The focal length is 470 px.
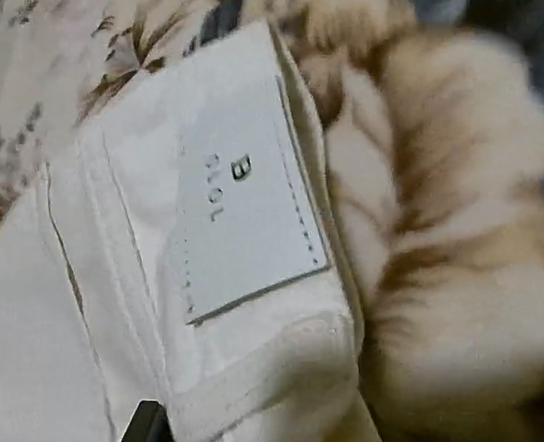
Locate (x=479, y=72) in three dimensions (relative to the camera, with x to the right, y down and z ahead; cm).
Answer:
(7.7, -5.8, 15.8)

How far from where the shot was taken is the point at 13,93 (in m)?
0.494

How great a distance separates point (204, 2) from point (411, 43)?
16.1 centimetres

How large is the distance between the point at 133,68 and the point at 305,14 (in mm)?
147

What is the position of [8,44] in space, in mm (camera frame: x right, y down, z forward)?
(-392, -287, 595)

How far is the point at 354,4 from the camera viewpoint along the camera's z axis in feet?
0.685

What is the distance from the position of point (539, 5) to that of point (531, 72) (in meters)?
0.036

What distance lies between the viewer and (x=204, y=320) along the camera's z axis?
0.120 meters

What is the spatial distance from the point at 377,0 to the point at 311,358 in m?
0.176

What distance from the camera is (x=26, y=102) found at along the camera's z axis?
453 millimetres

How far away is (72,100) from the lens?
37.1cm

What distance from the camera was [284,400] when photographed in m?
0.095

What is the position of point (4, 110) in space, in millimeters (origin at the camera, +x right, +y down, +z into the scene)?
(-324, -148, 498)

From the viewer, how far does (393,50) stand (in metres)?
0.183

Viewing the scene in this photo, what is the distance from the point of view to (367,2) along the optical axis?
8.03 inches

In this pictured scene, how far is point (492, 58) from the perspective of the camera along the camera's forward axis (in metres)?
0.157
